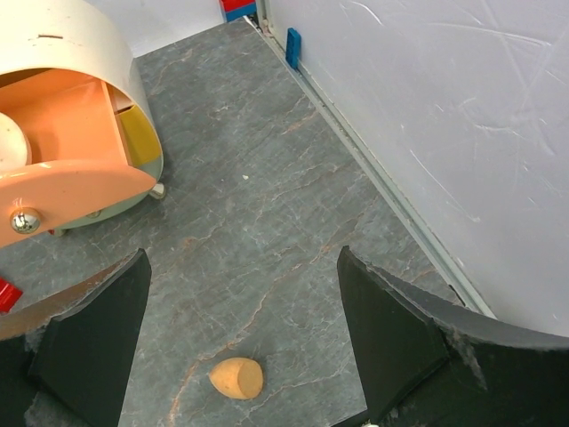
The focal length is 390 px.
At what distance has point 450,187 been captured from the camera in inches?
17.81

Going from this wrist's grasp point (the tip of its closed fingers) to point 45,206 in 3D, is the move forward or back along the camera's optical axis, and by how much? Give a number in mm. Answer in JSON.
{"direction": "forward", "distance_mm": 161}

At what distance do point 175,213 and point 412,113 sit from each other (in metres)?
0.33

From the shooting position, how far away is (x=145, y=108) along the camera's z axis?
424mm

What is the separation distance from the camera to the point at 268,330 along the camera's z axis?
17.17 inches

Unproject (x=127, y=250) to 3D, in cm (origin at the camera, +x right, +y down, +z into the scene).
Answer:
(-21.4, 5.0, 50.3)

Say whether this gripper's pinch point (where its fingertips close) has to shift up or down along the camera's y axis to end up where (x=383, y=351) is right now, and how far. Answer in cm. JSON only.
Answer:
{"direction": "down", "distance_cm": 1.9}

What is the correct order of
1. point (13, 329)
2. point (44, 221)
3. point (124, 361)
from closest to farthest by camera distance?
point (13, 329) < point (124, 361) < point (44, 221)

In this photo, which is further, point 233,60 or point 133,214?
point 233,60

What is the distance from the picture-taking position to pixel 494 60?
1.051ft

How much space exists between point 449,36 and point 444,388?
0.36 meters

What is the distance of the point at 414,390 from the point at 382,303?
24 millimetres

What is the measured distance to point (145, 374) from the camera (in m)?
0.42

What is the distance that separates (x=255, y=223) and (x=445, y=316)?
429mm

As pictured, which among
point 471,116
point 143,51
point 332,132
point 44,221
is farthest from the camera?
point 143,51

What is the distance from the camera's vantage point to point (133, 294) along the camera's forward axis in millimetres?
123

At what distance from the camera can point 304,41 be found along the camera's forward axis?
67.3 cm

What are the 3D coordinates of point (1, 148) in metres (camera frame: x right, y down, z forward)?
(-0.265, -0.061, 0.333)

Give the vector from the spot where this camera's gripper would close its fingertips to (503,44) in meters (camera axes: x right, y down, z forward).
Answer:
(0.181, -0.145, 0.157)

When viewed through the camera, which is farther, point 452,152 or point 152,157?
point 152,157

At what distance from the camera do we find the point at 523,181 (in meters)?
0.35

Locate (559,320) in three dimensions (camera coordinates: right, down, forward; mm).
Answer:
(255, 100, 382)

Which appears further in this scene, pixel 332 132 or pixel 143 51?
pixel 143 51

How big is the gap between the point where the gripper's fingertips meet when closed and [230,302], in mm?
324

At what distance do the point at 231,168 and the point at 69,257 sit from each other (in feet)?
0.85

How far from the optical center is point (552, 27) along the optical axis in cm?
26.7

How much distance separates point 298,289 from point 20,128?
1.112 feet
